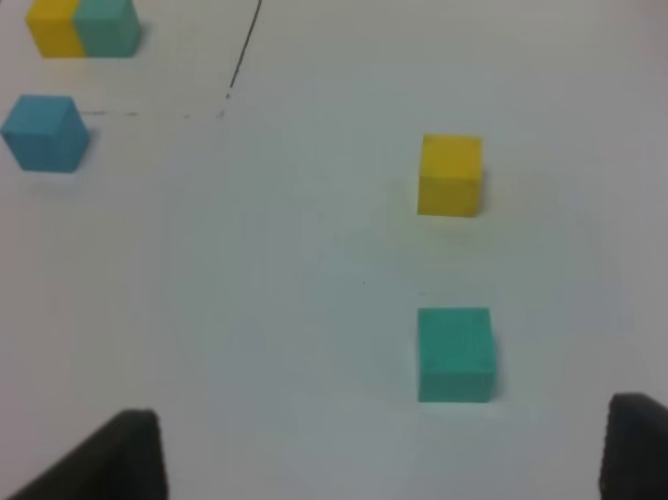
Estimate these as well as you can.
Query: Fingertips: closer than 1100 mm to the blue cube near (44, 132)? Write 1 for yes and 0 for no.
Result: 1
Query: fingertips to the yellow cube near (451, 175), forward component along the gripper's axis only? Roughly is fine. Reply in plain English.
Result: Around 329 mm forward.
Query: I need to line up with the teal-green cube near (454, 352). How far sideways? Roughly is fine. Reply in plain English.
Result: Looks like 53 mm right.
Query: Would a 100 mm advance of the TCP along its approach vector fall short of the teal-green cube near (454, 352)? Write 1 for yes and 0 for no.
Result: 1
Query: What is the lateral distance, with direction, from the gripper tips to the yellow cube near (451, 175)? Roughly is fine. Reply in plain English.
Result: 63 mm right, approximately.
